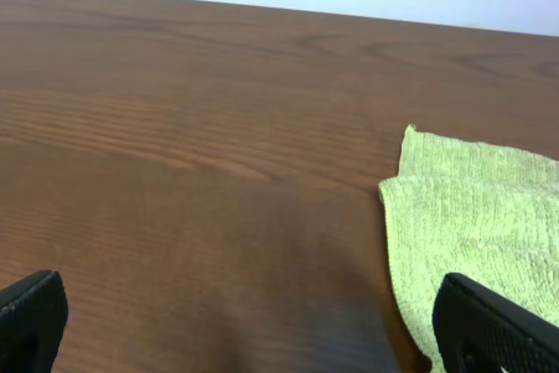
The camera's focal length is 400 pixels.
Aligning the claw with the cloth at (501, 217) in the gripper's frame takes 187 mm to the right and 102 mm down.
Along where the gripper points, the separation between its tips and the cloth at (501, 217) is 173 mm.
